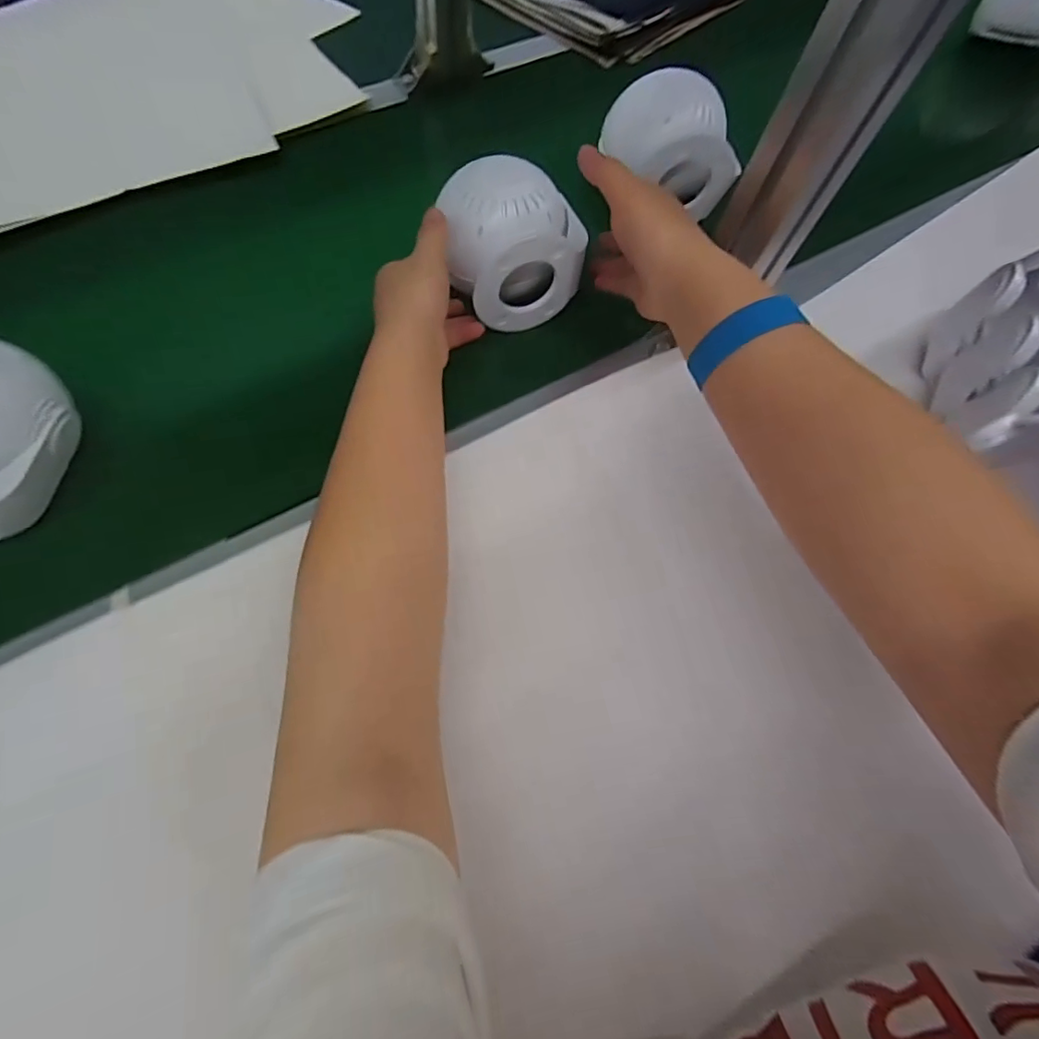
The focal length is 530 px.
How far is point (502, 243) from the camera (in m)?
0.379
